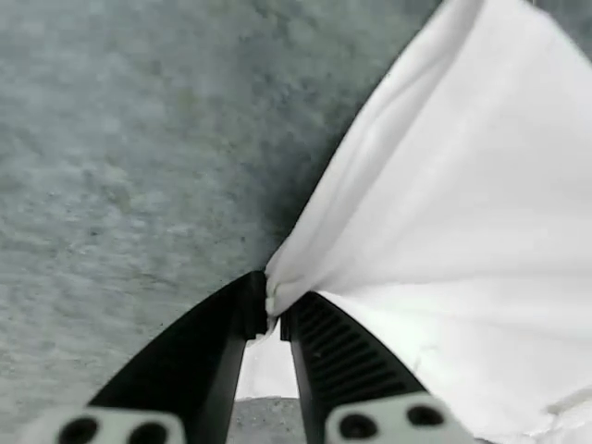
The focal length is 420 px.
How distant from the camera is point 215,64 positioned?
9.1cm

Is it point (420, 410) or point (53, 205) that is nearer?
point (420, 410)

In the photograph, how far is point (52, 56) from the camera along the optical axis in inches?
3.45

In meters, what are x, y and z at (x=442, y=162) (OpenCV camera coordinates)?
(0.038, -0.013, 0.102)

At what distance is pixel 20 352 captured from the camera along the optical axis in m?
0.156

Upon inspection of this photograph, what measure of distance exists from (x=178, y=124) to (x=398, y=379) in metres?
0.074

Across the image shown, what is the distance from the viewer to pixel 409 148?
3.92 inches

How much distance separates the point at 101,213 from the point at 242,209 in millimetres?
39

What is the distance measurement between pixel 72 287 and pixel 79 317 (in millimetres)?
16

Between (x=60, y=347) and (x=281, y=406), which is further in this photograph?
(x=281, y=406)

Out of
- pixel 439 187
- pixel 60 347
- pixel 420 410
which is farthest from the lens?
pixel 60 347

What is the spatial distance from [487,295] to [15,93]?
0.138m

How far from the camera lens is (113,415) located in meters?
0.072

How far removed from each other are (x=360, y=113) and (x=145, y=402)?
7.7 centimetres

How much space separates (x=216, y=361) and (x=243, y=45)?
68mm

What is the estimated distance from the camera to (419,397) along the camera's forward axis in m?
0.077

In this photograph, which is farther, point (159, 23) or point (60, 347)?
point (60, 347)

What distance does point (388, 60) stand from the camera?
0.305 feet

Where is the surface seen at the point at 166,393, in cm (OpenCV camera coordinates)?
(-2.3, 3.4, 8.0)

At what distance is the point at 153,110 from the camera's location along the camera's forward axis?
0.097m

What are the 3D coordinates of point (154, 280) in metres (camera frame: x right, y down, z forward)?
(-0.042, 0.021, 0.136)

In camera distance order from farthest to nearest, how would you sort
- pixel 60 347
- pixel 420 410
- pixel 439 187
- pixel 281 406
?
pixel 281 406 > pixel 60 347 > pixel 439 187 > pixel 420 410

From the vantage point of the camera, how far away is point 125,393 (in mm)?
79
